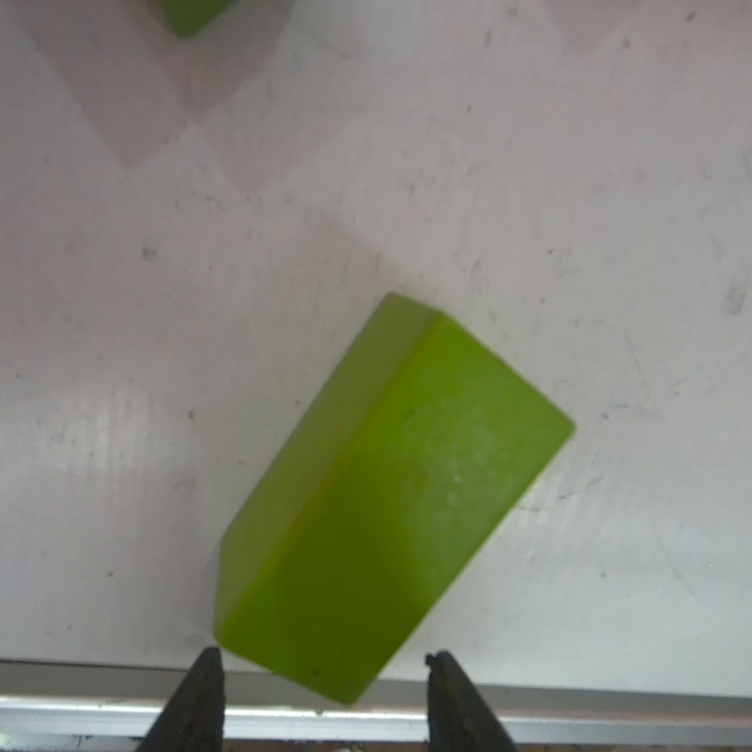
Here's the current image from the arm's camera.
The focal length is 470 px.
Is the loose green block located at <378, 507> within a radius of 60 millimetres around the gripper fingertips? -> yes
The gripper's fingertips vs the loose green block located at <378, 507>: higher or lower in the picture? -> lower
